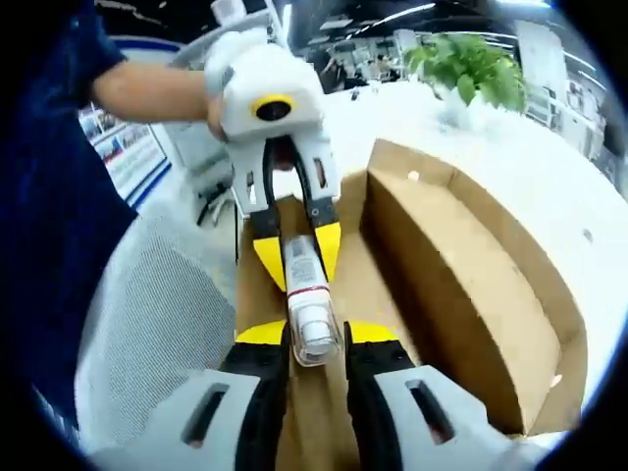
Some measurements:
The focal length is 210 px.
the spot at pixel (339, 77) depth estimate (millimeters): 3989
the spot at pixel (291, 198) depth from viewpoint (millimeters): 233
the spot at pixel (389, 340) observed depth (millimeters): 79
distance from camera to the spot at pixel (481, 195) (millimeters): 216
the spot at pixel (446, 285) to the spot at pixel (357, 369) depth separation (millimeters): 62
